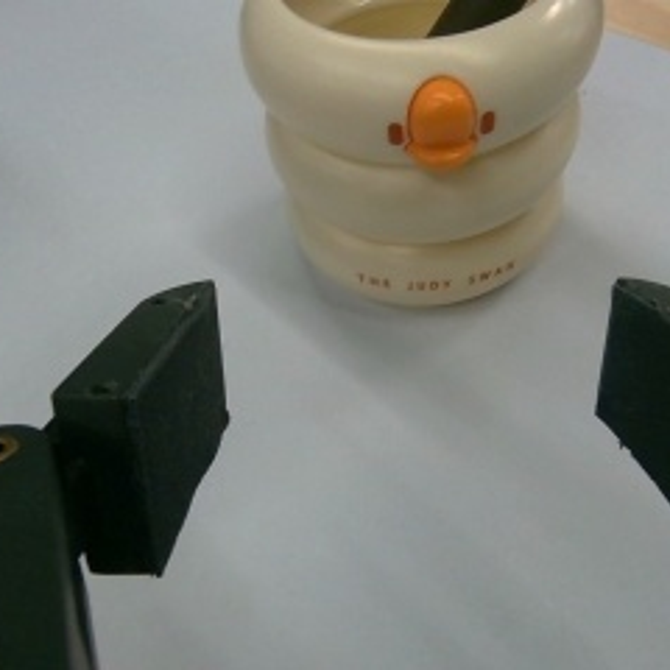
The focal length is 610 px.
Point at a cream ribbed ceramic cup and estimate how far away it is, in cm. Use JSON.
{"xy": [422, 127], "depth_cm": 14.8}
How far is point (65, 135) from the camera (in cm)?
29.8
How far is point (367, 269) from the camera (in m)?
0.203
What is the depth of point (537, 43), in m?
0.149
